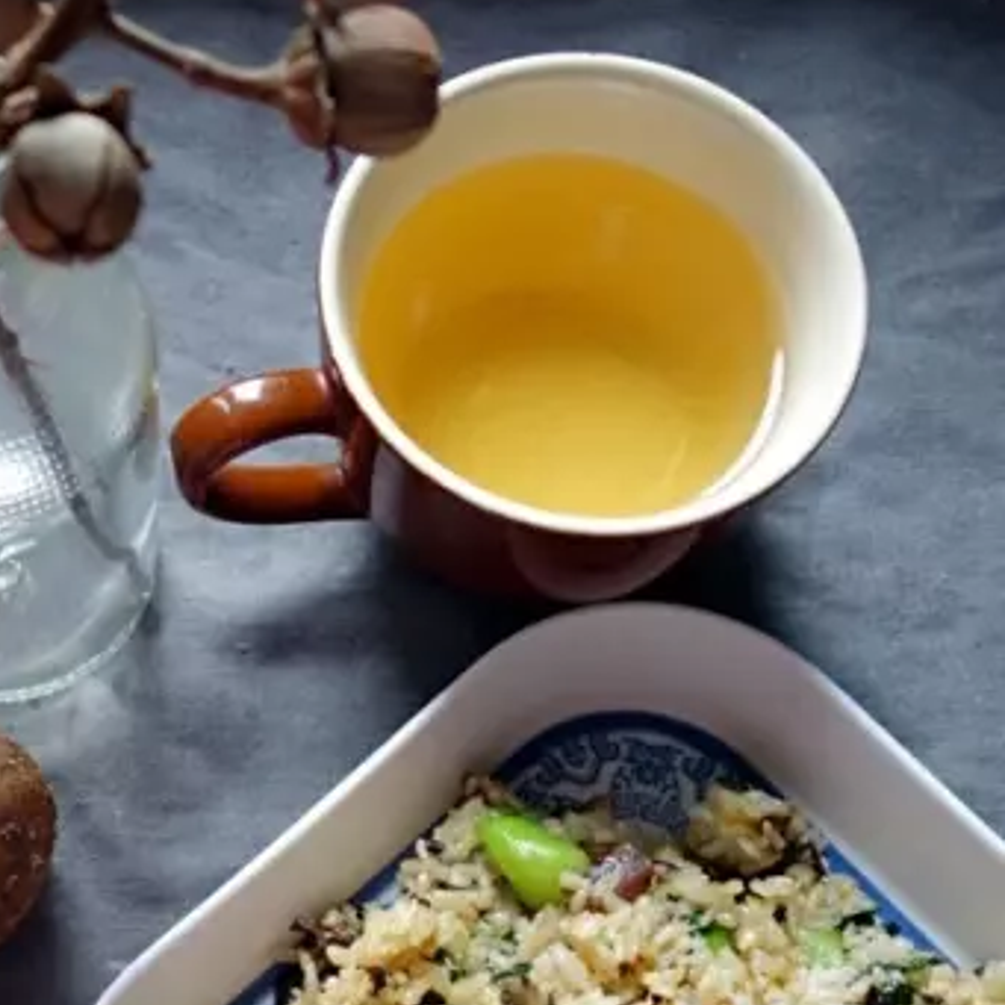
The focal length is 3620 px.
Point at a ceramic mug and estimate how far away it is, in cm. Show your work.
Position in the image: (440, 493)
Edge pixels: (222, 517), (817, 169)
Apparent size = √((817 - 222)² + (517 - 169)²) = 689 px
Real size ≈ 12.3 cm
Depth = focal length · real size / apparent size = 3620 · 12.3 / 689 = 64.6 cm
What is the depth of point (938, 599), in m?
0.70
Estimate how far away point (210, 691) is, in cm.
69.8
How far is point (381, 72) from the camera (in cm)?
48.7
